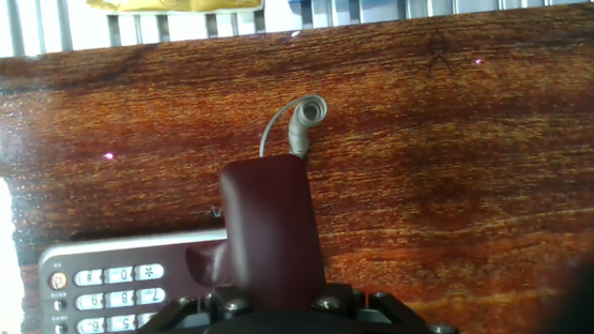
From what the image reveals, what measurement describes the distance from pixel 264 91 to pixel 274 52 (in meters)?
0.032

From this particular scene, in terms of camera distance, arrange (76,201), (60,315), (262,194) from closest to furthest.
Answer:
(262,194) → (60,315) → (76,201)

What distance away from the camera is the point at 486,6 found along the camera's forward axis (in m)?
0.402

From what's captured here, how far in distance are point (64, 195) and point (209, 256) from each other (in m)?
0.134

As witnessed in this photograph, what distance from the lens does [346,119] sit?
0.403 m

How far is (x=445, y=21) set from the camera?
15.70 inches

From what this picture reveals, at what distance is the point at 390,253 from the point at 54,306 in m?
0.270

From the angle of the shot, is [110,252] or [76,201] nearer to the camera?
[110,252]

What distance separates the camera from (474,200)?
41.3 centimetres

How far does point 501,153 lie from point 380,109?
10.9 centimetres

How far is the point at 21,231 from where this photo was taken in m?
0.401

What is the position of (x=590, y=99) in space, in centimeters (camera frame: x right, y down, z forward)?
(24.5, -5.7, 40.9)

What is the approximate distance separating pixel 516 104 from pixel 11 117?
0.417 m

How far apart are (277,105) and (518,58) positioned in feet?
0.668

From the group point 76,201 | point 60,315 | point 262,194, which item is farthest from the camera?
point 76,201

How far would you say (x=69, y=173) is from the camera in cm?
39.8

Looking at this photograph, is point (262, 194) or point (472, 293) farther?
point (472, 293)

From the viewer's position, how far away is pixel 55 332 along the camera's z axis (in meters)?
0.370

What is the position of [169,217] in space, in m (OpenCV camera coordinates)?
(-0.107, 0.042, 0.404)

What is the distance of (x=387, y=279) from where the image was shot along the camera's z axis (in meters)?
0.417

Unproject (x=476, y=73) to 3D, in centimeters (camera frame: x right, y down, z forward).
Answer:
(14.9, -7.8, 40.4)

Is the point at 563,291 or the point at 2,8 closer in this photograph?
the point at 2,8

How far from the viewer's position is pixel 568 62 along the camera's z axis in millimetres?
406
